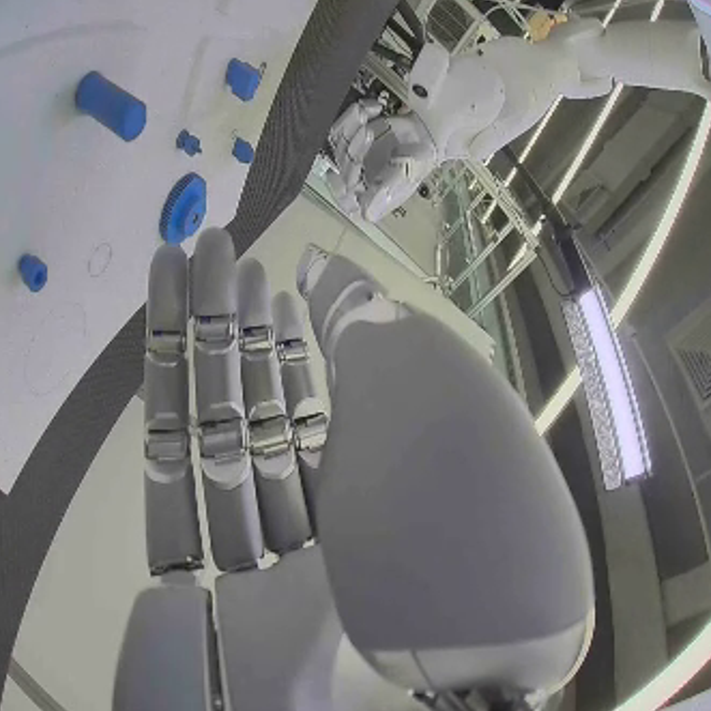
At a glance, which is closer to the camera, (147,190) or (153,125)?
(153,125)

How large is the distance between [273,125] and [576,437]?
269.7 centimetres

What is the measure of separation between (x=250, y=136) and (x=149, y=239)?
0.561ft

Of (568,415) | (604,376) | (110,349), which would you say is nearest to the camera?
(110,349)

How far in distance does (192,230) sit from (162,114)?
0.116m

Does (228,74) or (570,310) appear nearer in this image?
(228,74)

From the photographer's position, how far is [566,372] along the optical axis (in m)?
2.116

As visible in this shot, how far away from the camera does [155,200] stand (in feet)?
0.680

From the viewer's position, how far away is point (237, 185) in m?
0.371

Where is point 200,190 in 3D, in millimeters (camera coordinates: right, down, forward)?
(-154, -133, 250)

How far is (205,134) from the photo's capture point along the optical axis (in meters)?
0.222

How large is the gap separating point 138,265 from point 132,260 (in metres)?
0.014

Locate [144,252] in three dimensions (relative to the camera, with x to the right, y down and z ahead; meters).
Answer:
(-0.200, -0.080, 0.229)

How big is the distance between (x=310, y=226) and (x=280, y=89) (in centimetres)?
99.1

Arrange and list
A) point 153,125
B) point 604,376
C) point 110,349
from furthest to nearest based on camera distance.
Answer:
1. point 604,376
2. point 110,349
3. point 153,125

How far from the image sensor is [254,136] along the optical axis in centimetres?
32.9

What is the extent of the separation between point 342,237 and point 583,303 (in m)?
1.033

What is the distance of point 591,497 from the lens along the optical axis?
1751mm

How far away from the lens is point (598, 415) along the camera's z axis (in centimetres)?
48.6

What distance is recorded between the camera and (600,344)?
511 millimetres

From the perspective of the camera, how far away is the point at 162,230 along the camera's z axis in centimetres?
23.5

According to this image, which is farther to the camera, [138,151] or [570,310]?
[570,310]

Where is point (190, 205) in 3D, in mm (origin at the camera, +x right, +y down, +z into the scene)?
(-160, -117, 242)
